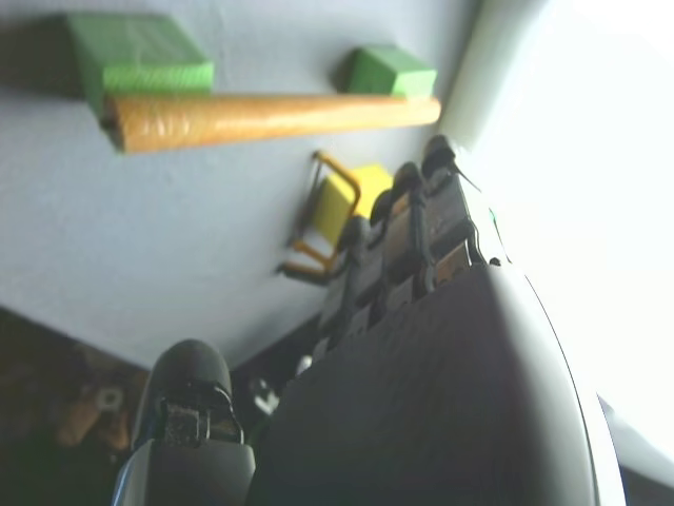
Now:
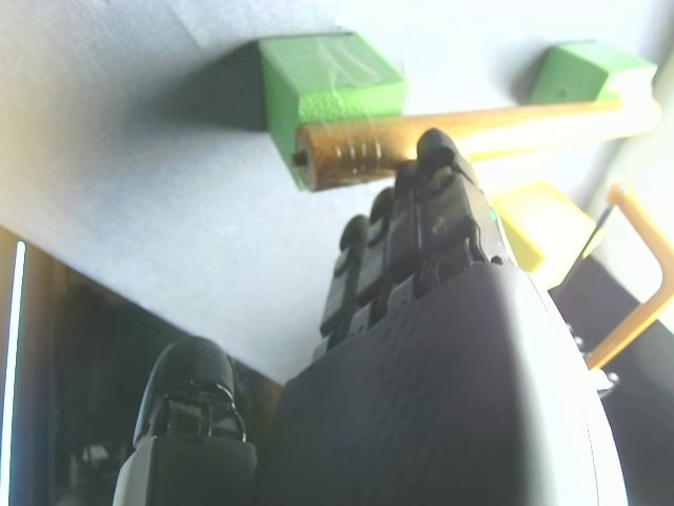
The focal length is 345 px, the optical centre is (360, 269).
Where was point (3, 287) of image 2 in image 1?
out of view
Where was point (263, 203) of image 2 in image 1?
[89, 171]
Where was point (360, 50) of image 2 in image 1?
[170, 31]
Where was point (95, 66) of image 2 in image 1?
out of view
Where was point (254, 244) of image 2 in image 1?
[83, 213]
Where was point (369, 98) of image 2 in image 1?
[174, 75]
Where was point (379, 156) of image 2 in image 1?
[187, 125]
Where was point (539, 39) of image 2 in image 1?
[349, 40]
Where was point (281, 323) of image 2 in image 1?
[129, 299]
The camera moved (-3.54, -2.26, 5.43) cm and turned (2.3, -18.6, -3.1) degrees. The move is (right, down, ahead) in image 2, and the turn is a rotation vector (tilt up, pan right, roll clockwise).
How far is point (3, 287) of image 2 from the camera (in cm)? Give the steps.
In image 1: out of view, so can't triangulate
Depth by eye ≈ 42.9 cm
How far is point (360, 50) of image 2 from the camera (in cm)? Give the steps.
In image 1: (170, 31)
Lens distortion: small
With the camera's turn undone = (170, 31) rotated by (-2.3, 18.6, 3.1) degrees = (311, 68)
Shift in x = 311 − 360 = -49 px
Pixels from centre = 311 − 360 = -49 px
Depth = (focal length × move right − pixels from centre × move ahead) ÷ shift = (345 × (-3.54) − (-49) × 5.43) ÷ (-49) = (-1221.3 − (-266.07)) ÷ (-49) = -955.23 ÷ (-49) = 19.5 cm
